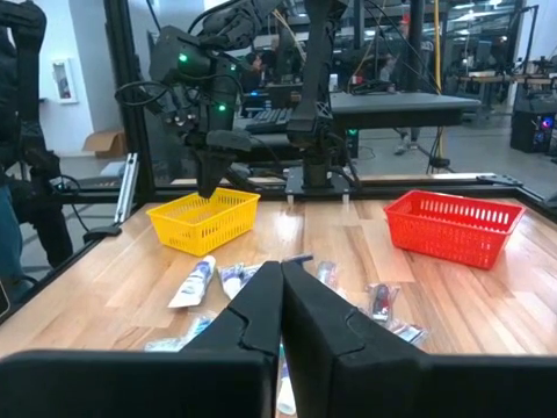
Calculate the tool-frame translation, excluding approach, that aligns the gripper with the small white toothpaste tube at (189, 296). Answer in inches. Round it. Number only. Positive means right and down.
[-3, 7]
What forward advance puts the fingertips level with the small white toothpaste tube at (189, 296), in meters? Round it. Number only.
0.27
